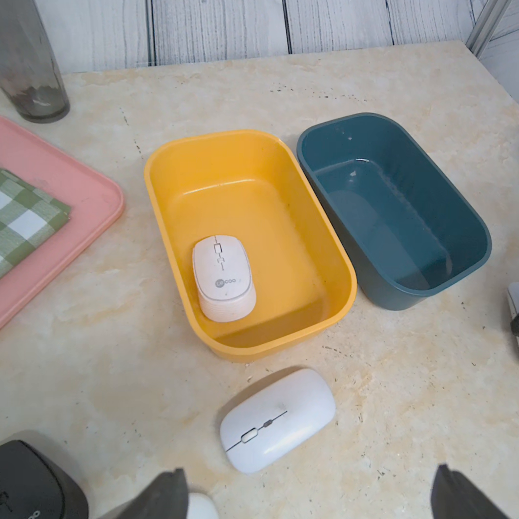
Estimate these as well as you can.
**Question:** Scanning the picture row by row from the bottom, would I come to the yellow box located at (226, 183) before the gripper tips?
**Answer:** no

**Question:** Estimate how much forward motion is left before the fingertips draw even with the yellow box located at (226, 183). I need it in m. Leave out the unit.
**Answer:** 0.363

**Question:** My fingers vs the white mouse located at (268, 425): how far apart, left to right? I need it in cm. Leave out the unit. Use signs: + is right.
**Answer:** -2.7

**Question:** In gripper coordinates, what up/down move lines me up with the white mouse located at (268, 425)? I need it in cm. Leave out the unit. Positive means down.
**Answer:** 13.8

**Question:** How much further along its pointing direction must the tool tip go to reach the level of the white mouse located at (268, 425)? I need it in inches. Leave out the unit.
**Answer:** 5.6

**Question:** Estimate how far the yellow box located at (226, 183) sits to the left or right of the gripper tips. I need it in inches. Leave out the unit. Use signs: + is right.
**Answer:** -3.6

